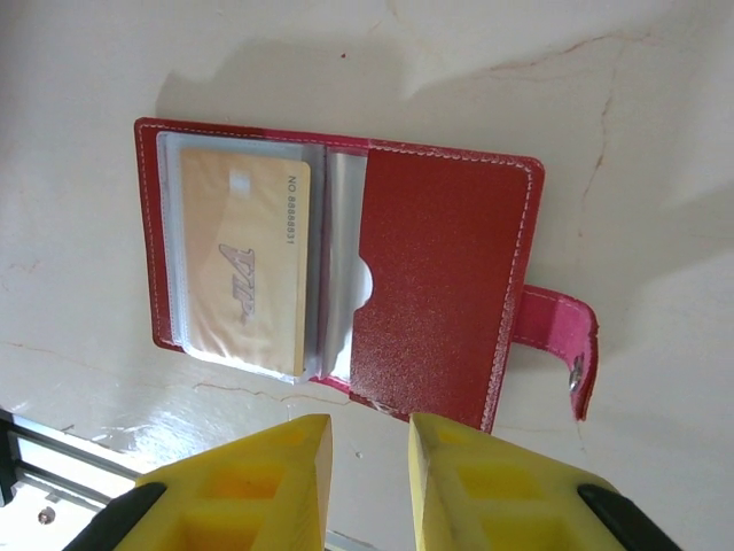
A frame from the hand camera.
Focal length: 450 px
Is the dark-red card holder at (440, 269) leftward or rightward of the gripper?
Right
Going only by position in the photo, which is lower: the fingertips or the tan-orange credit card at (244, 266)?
The fingertips
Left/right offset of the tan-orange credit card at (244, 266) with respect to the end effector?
4.9 centimeters left
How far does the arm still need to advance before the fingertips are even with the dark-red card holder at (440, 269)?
7.2 centimeters
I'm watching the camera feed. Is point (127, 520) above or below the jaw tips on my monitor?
Below
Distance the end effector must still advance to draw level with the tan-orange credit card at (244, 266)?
9.0 centimeters
